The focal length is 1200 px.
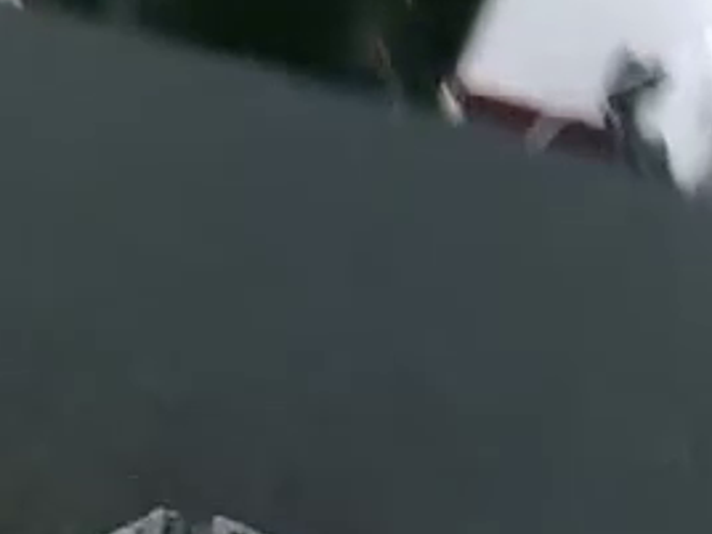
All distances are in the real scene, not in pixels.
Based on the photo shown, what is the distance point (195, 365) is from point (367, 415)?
49 millimetres

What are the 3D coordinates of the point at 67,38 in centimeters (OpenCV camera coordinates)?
(-10.1, -8.0, 42.3)

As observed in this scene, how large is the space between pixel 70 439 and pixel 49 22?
18.7cm

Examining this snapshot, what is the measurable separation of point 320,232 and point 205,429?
0.301ft

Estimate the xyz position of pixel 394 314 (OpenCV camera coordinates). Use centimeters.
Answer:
(1.1, 1.4, 36.2)

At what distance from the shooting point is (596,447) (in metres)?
0.343

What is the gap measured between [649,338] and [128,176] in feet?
0.559

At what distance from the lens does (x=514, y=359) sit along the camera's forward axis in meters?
0.360

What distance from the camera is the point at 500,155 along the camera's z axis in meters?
0.436

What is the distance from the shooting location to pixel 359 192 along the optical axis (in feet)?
1.314

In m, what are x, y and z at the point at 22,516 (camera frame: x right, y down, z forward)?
(-0.079, 0.059, 0.278)

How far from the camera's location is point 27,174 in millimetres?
367

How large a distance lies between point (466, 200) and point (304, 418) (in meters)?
0.120

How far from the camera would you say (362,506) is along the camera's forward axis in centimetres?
30.6

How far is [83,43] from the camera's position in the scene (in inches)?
16.64

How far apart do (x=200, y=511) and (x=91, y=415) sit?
3.9 cm

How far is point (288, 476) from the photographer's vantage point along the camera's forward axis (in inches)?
12.06

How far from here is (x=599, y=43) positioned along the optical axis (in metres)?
1.493
